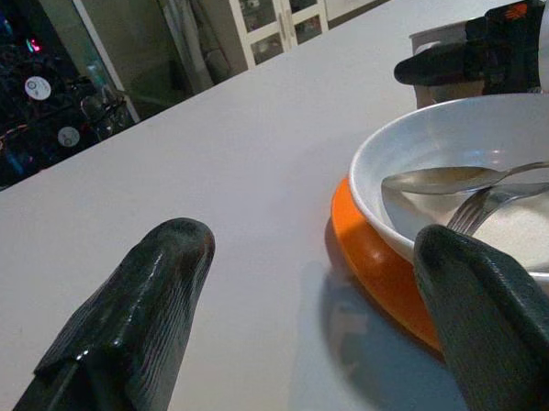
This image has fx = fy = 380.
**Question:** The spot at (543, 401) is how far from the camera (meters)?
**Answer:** 0.056

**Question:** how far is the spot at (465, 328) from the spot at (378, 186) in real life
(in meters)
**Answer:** 0.155

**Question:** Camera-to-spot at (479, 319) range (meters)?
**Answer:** 0.070

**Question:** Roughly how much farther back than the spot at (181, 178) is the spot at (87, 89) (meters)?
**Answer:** 0.489

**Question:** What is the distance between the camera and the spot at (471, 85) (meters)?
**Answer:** 0.265

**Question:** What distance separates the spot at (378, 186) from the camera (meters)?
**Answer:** 0.225

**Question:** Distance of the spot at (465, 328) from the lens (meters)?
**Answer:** 0.075

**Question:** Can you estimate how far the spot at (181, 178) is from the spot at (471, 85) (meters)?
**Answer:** 0.285

